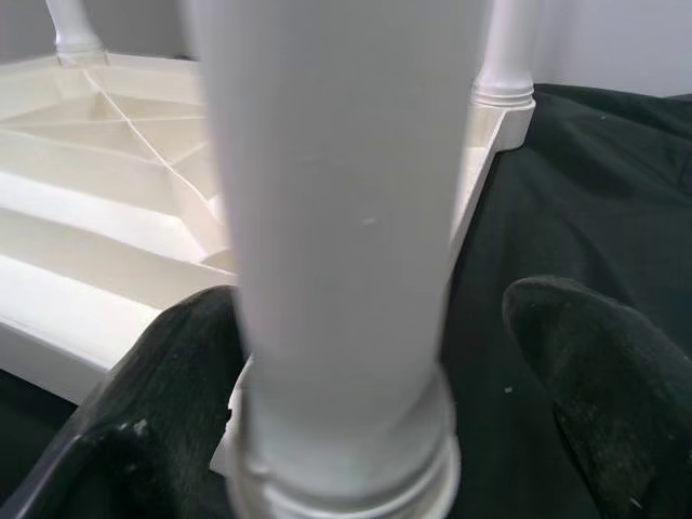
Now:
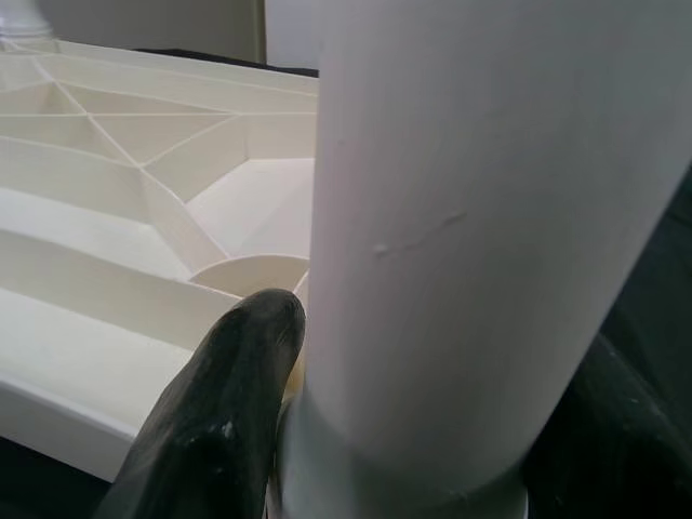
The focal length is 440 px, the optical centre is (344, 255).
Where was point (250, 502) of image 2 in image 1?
on the gripper
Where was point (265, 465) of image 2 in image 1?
on the gripper
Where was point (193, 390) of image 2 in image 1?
on the gripper
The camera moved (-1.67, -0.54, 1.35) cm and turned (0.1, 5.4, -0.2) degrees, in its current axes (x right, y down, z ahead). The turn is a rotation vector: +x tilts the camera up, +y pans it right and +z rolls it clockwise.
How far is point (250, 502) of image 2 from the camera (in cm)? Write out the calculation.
Same point in image 1: it moves with the camera, so can't triangulate
Estimated depth ≈ 5.8 cm
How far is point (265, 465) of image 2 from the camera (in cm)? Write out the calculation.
Same point in image 1: it moves with the camera, so can't triangulate
Estimated depth ≈ 6.5 cm
